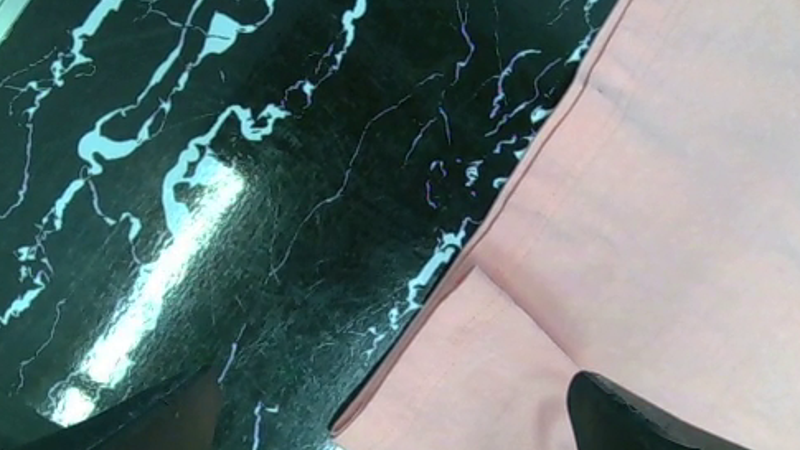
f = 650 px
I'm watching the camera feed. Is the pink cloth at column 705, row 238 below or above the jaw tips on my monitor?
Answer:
The pink cloth at column 705, row 238 appears above the jaw tips in the picture.
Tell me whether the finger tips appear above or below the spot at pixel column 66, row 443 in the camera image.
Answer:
The finger tips appear above the spot at pixel column 66, row 443 in the camera image.
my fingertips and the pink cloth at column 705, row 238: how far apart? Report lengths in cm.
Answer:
The pink cloth at column 705, row 238 is located 25.3 centimetres from the end effector's fingertips.
